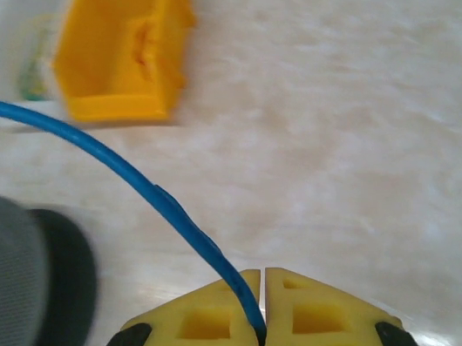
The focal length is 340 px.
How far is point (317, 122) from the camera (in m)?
0.343
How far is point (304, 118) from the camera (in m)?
0.348
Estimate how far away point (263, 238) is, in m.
0.314
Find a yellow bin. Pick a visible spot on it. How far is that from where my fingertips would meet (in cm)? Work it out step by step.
Where the fingertips would meet: at (258, 286), depth: about 9.3 cm
Yellow bin: at (118, 61), depth: about 43.5 cm
Forward = object depth - fingertip depth = 43.5 - 9.3 = 34.2 cm
Right of the fingertips: about -17.7 cm
Down from the fingertips: about -15.7 cm
Distance = sqrt(forward^2 + right^2 + down^2) = sqrt(34.2^2 + (-17.7)^2 + (-15.7)^2) = 41.6 cm
